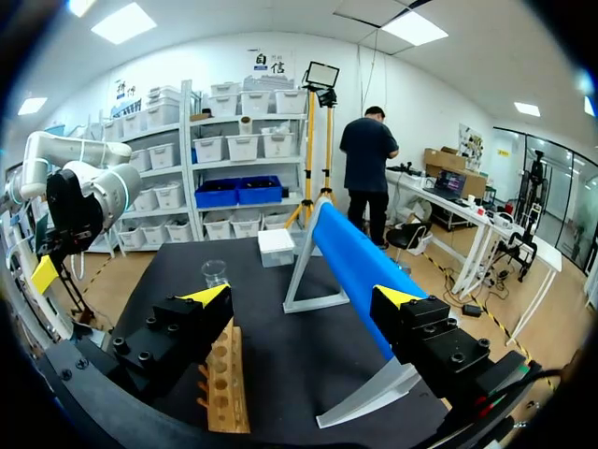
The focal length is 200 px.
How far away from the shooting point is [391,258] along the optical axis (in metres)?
1.937

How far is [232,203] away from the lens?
5.879 ft

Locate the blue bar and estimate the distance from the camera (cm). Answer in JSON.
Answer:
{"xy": [356, 262], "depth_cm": 21.4}

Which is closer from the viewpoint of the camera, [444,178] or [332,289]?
[332,289]

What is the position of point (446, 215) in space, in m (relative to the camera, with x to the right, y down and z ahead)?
(2.274, -0.047, 2.527)

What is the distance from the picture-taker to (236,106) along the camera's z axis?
163.9cm

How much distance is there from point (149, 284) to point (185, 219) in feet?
5.966

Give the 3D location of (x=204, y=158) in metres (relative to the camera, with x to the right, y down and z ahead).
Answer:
(-0.931, -0.567, 1.641)

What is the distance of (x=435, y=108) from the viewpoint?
96.31 inches

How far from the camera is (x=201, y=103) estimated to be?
1.774 meters

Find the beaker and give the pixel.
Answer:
[215, 271]

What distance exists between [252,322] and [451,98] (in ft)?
14.419

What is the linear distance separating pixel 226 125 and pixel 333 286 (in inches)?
80.93

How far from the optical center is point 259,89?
6.176ft

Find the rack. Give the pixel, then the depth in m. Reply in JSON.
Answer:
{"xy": [222, 378], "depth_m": 0.196}

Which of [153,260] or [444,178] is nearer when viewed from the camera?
[153,260]

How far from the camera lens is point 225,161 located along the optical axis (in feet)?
5.475

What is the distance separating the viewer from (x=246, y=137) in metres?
1.546

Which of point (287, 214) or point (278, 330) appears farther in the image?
point (287, 214)

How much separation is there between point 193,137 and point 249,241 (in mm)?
1570
